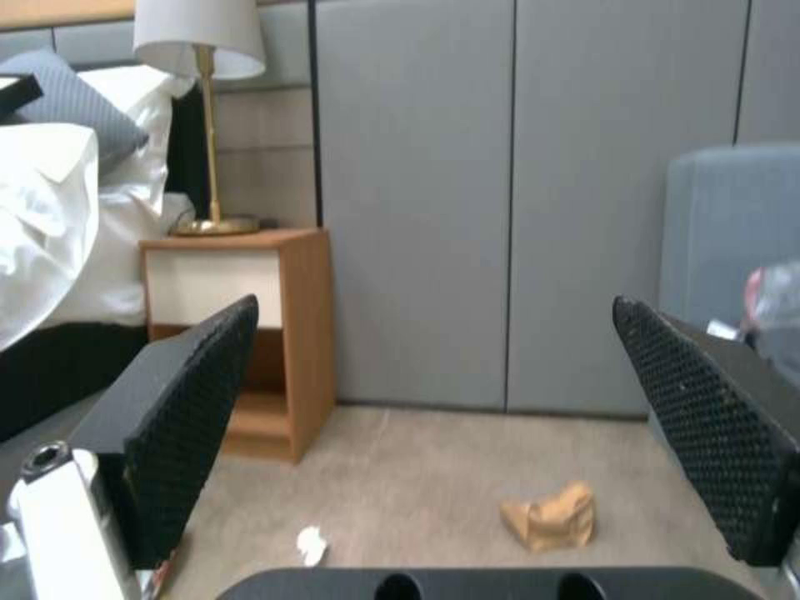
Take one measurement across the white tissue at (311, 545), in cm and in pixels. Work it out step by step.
True size ≈ 5.5 cm
Edges: (297, 551), (326, 540)
Apparent size = √((326 − 297)² + (551 − 540)²) = 31 px
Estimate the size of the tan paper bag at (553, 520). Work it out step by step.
True size ≈ 17.1 cm
Edges: (512, 533), (595, 509)
Apparent size = √((595 − 512)² + (533 − 509)²) = 86 px
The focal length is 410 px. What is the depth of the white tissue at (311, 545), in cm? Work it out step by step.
Distance from the camera = focal length × true size ÷ apparent size = 410 × 5.5 ÷ 31 = 72.7 cm
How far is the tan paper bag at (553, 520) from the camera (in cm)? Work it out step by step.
Distance from the camera = focal length × true size ÷ apparent size = 410 × 17.1 ÷ 86 = 81.5 cm
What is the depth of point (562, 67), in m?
1.017
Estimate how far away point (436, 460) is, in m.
1.023
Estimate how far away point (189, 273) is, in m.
0.981
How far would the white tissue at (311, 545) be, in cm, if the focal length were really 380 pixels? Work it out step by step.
Distance from the camera = focal length × true size ÷ apparent size = 380 × 5.5 ÷ 31 = 67.4 cm
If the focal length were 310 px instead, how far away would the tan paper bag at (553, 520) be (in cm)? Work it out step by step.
Distance from the camera = focal length × true size ÷ apparent size = 310 × 17.1 ÷ 86 = 61.6 cm
